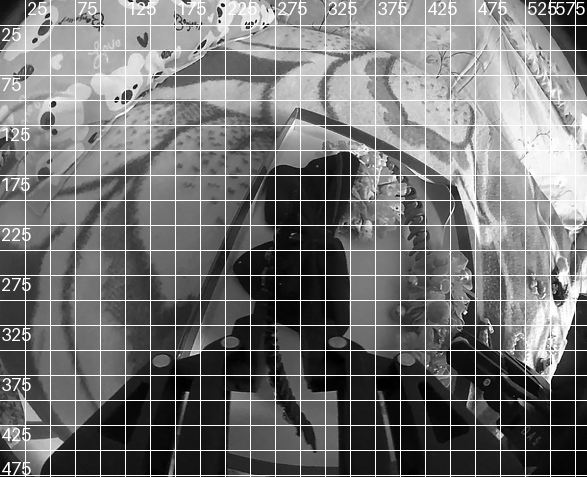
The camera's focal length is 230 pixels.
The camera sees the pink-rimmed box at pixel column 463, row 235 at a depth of 18.2 centimeters.
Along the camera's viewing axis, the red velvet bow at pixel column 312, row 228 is 14.4 centimeters out.
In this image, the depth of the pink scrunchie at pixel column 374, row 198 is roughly 16.6 centimeters.
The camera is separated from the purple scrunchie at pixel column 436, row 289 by 13.2 centimeters.
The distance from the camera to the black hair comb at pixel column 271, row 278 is 13.0 centimeters.
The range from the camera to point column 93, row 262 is 12.5 centimeters.
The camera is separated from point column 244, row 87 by 24.9 centimeters.
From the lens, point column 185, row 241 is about 14.9 centimeters away.
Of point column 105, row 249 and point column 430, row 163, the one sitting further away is point column 430, row 163.
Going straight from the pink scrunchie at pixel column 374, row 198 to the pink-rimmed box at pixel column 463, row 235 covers 12.3 centimeters.
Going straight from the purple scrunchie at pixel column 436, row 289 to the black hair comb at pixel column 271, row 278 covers 11.8 centimeters.
